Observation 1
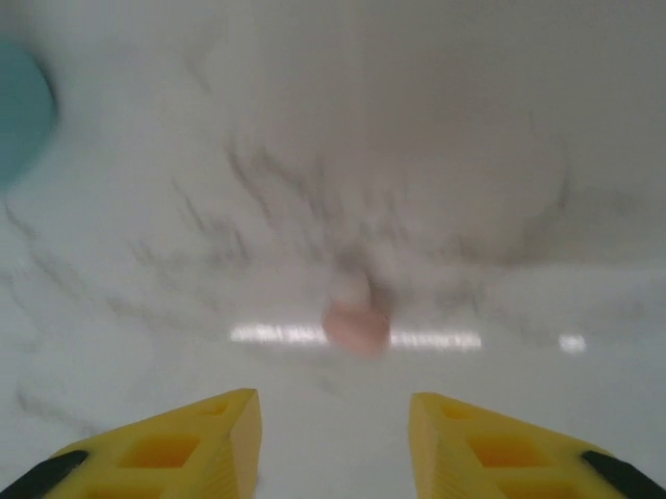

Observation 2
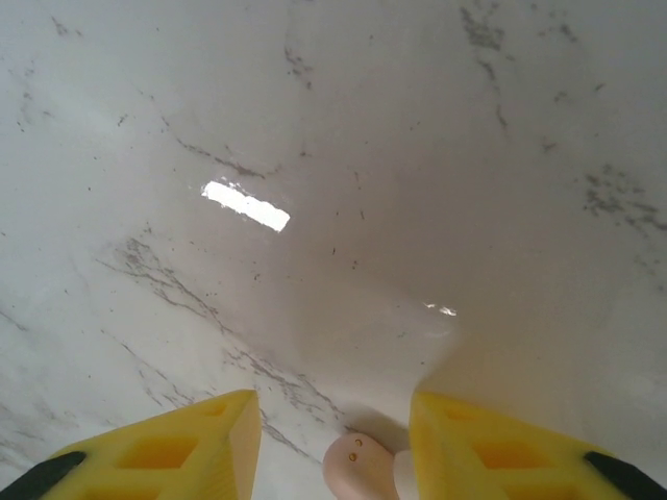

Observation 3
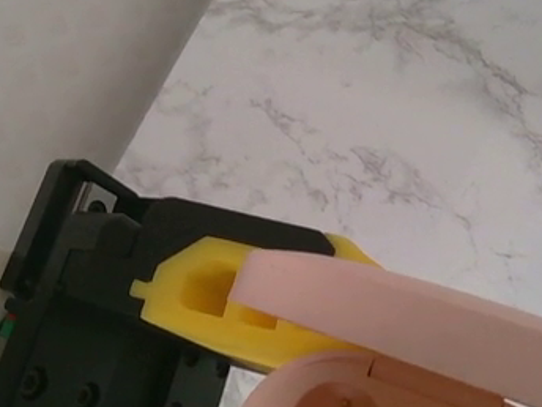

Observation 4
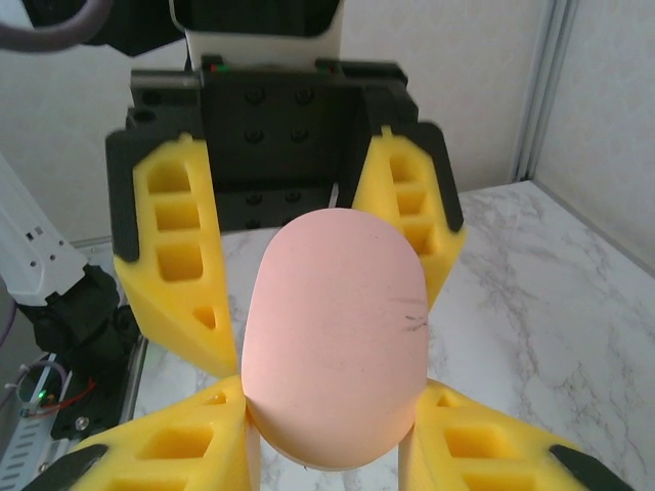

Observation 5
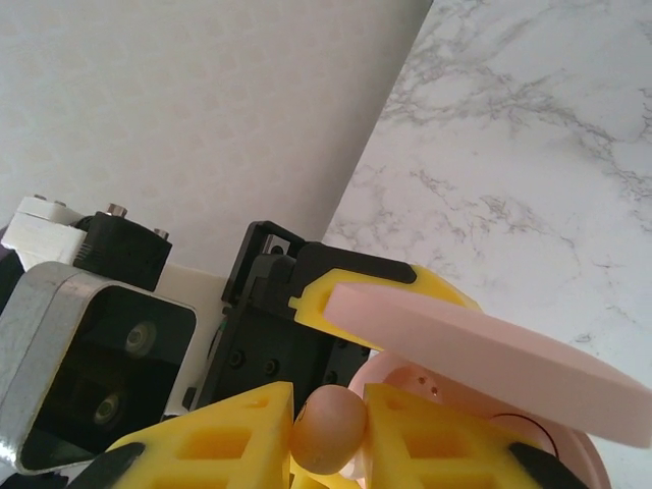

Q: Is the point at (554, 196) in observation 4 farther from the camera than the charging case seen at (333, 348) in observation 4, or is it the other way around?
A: Probably the point at (554, 196) in observation 4.
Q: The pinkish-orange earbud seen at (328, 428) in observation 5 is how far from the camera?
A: It's 3.2 inches away.
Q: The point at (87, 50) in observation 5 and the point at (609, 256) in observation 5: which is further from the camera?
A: The point at (87, 50) in observation 5 is the farther one.
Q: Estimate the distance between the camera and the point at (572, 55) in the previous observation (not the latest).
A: Depth: 26.1 inches.
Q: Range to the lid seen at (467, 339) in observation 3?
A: About 2.9 inches from the camera.
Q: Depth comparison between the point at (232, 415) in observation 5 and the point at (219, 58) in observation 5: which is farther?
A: the point at (219, 58) in observation 5
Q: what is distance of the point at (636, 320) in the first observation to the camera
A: The depth is 4.4 inches.
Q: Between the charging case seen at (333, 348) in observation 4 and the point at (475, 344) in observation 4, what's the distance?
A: ~18.2 inches
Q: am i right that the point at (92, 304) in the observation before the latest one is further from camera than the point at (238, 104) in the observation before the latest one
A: yep
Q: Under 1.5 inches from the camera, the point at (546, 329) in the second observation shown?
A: nope
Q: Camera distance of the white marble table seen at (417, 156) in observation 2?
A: It's 2.6 inches away.
